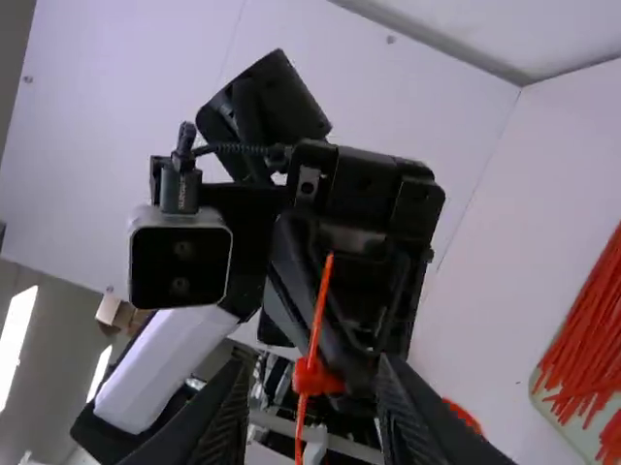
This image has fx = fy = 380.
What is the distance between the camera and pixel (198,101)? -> 78.5 cm.
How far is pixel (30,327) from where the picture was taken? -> 328.6 cm.
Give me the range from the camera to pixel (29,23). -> 74.6 cm.
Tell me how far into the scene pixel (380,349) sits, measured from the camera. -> 11.7 cm.
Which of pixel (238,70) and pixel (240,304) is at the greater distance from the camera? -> Pixel (238,70).
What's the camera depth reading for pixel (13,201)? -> 81.5 cm.
